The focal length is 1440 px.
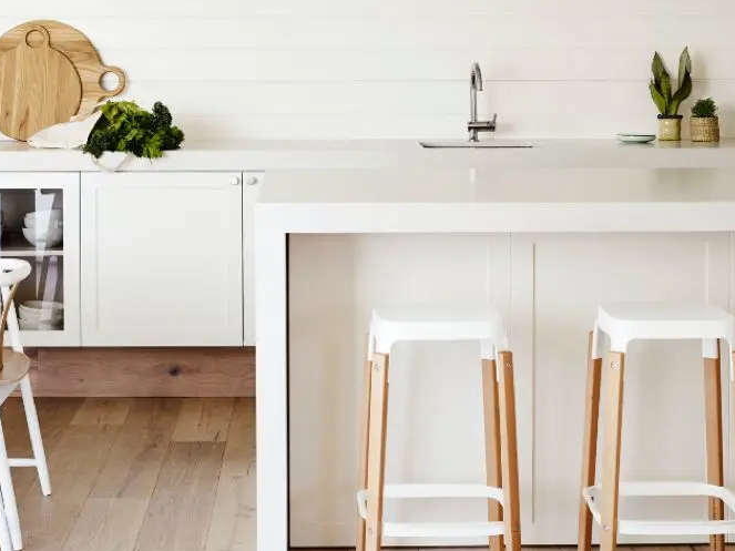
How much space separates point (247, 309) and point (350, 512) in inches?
61.7

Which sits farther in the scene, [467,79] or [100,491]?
[467,79]

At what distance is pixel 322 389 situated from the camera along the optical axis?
11.7 ft

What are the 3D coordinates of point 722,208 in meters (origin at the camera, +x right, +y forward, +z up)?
(0.79, 3.29, 0.15)

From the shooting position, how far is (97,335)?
5.04m

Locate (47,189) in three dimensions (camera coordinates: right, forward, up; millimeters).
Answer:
(-1118, 4966, 301)

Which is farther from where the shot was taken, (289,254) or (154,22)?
(154,22)

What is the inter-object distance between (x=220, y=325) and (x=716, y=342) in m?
2.16

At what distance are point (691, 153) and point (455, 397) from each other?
193cm

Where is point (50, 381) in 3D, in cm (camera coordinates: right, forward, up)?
(-117, 527, -39)

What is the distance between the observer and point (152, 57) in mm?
5399

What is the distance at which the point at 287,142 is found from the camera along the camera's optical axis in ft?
17.5

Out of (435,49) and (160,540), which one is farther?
(435,49)

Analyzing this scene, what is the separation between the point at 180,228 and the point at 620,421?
2.26m

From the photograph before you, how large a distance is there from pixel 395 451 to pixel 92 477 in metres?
1.07

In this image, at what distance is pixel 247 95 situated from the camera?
543cm

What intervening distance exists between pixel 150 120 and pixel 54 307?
742 mm

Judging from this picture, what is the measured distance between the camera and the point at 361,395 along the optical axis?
356cm

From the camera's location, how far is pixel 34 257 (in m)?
4.99

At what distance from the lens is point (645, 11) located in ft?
18.0

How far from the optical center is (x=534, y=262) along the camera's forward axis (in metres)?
3.55
